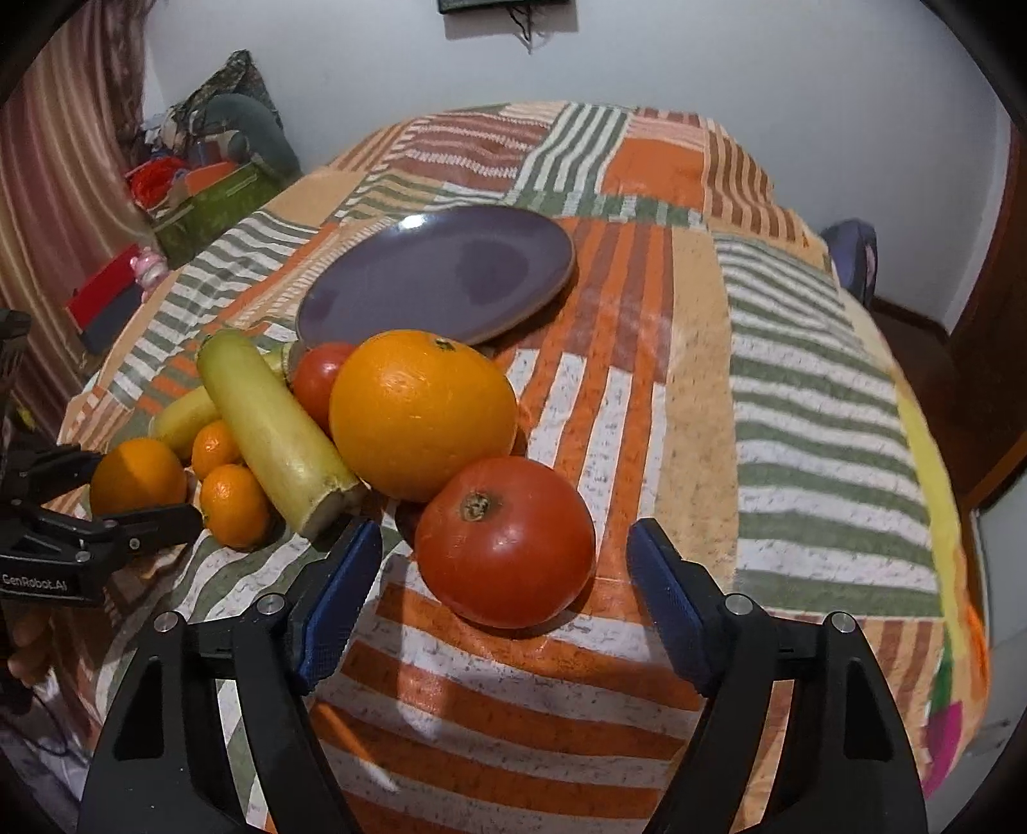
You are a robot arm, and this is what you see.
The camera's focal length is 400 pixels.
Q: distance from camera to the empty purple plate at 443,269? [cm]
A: Its depth is about 27.0 cm.
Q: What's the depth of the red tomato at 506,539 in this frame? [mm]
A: It's roughly 93 mm from the lens.
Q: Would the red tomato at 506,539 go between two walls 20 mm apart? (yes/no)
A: No
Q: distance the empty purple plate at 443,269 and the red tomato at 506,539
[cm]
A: Approximately 23.0 cm.
